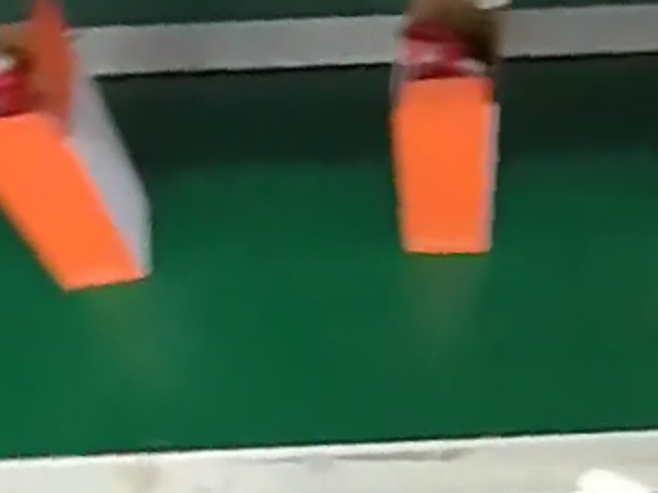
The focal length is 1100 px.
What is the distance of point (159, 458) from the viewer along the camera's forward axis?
711mm

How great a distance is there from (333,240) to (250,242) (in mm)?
71

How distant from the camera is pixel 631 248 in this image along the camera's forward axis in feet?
2.718

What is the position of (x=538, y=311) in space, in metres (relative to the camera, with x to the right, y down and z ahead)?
(0.164, 0.051, 0.857)

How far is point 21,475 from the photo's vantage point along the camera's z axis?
0.720 meters

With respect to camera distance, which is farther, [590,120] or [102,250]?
[590,120]

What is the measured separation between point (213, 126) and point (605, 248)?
0.328 m

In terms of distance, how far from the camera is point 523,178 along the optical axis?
2.795ft

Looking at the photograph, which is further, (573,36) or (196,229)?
(196,229)

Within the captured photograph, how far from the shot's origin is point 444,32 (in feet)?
2.060

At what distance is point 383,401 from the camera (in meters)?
0.915

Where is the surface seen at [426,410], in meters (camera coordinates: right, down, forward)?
(0.079, 0.133, 0.895)

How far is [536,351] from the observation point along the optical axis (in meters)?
0.858

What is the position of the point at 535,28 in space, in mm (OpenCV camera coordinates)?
(155, -164, 821)

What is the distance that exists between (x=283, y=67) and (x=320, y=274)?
0.174m

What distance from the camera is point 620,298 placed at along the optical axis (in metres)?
0.837

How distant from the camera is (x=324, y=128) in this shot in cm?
89.7

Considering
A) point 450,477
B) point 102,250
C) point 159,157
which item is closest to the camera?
point 450,477

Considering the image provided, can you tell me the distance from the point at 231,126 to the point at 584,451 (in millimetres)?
399

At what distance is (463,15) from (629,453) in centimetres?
28.8

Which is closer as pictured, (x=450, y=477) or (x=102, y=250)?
(x=450, y=477)

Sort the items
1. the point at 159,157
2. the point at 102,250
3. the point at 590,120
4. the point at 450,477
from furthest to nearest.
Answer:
the point at 159,157 → the point at 590,120 → the point at 102,250 → the point at 450,477

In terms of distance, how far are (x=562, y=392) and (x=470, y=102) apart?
0.335 meters
